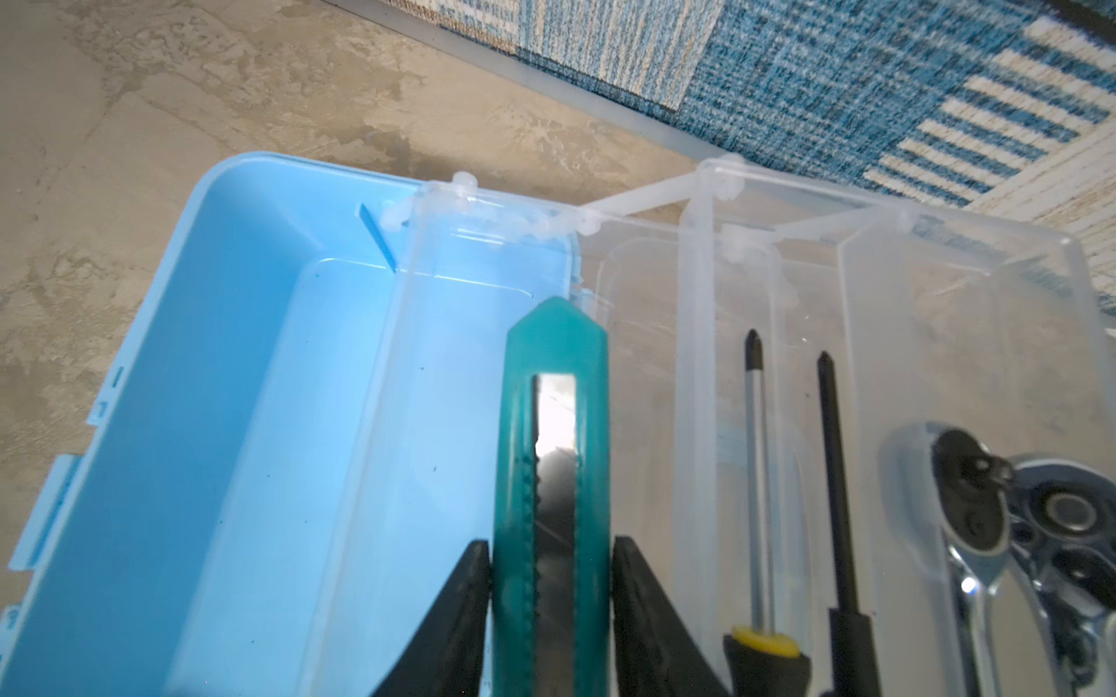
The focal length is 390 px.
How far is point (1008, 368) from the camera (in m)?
0.25
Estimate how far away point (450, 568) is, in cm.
19.1
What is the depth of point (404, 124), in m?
0.26
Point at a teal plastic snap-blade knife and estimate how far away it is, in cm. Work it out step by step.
Location: (532, 589)
Edge pixels: (496, 497), (608, 497)
Span in pixels = 608 − 496 = 112 px
Real span ≈ 2.5 cm
Distance from the camera = focal length × real span / span in pixels = 390 × 2.5 / 112 = 8.7 cm
